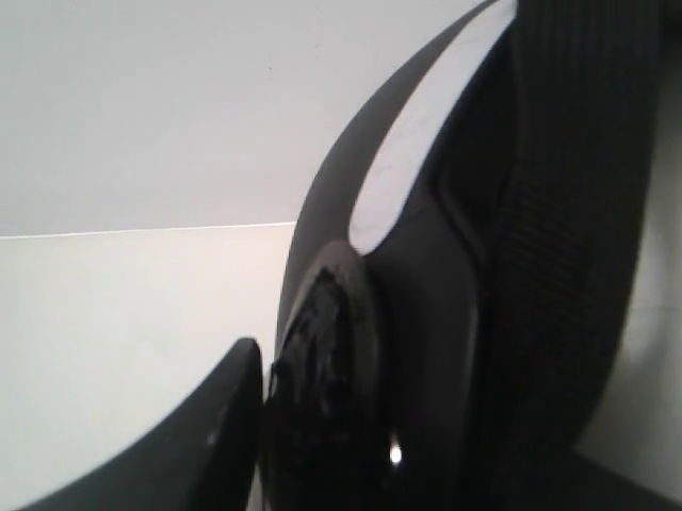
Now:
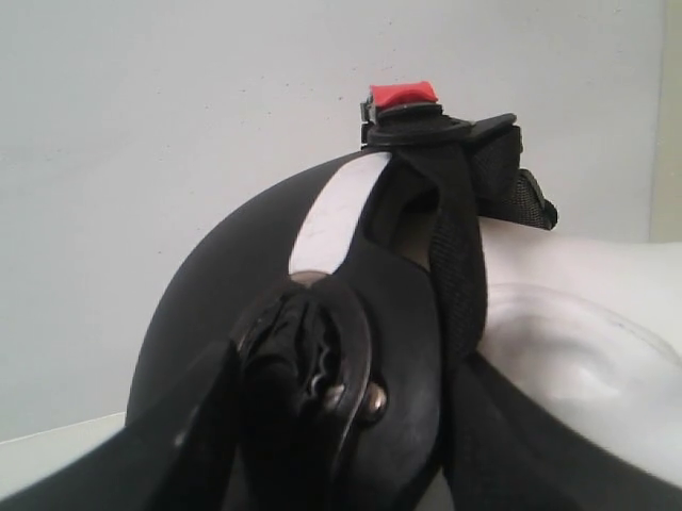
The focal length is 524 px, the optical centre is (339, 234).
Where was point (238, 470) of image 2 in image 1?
on the gripper
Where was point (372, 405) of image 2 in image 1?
moved
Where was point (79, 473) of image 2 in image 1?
on the gripper
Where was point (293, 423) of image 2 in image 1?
moved
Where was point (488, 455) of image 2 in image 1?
on the gripper
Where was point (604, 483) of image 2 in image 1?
on the gripper
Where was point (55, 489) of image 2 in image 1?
on the gripper
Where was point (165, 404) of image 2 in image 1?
on the gripper
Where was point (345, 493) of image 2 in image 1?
out of view
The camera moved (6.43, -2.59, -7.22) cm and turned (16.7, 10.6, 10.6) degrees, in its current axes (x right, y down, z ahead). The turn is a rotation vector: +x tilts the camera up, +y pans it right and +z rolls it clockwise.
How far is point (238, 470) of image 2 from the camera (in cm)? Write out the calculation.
Match in image 1: it moves with the camera, so can't triangulate
Depth: about 10.5 cm
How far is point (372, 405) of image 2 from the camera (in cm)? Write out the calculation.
Match in image 1: it moved, so can't triangulate
Depth: about 9.5 cm
